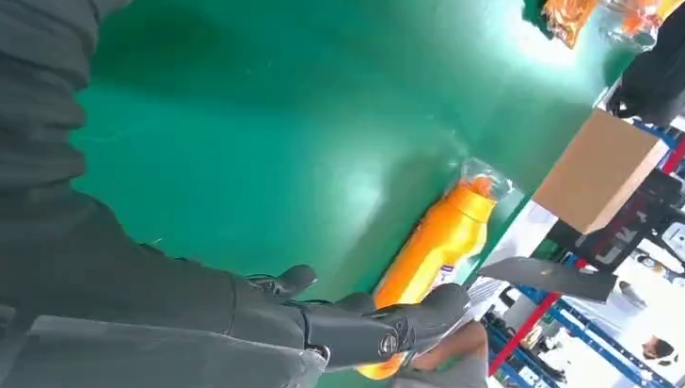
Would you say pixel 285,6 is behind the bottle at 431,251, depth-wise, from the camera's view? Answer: No
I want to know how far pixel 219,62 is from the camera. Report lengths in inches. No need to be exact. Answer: The depth is 7 inches.
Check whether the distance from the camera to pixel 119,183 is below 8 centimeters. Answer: No
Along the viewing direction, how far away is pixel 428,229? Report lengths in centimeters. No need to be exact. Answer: Close to 42 centimeters.
